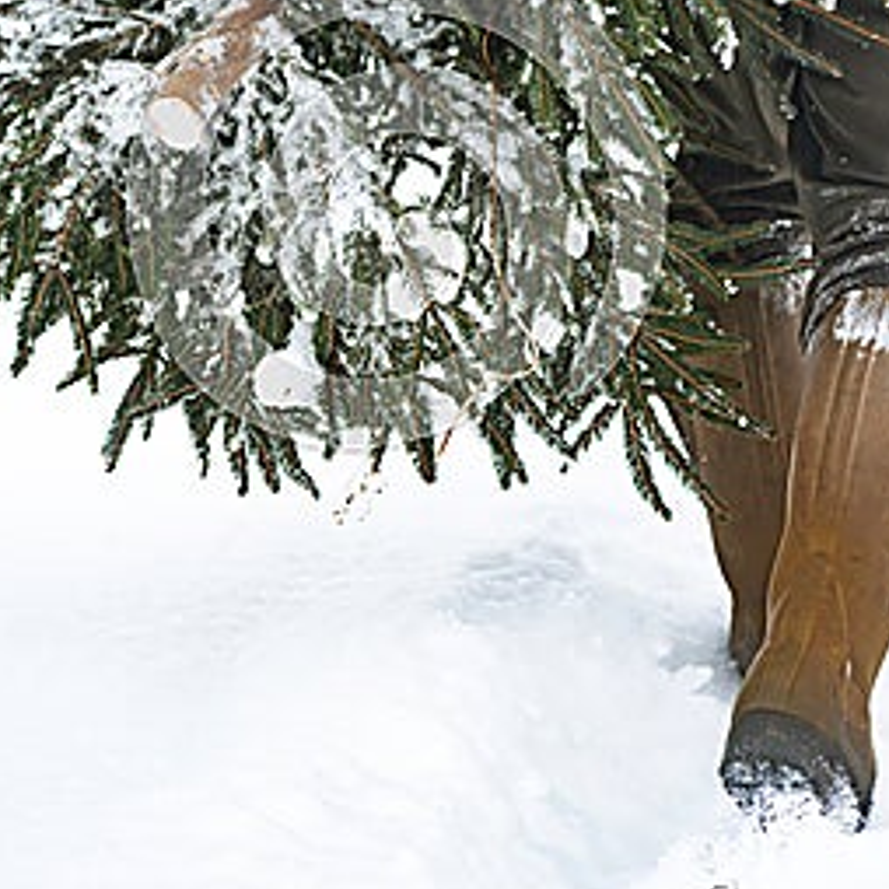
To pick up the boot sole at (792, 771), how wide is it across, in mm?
Maybe 110 millimeters.
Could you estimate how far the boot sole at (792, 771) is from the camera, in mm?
Estimated at 2089 millimeters.
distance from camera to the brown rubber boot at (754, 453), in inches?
97.0 inches or so.
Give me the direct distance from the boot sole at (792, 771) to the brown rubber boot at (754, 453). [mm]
Looks like 422 millimeters.
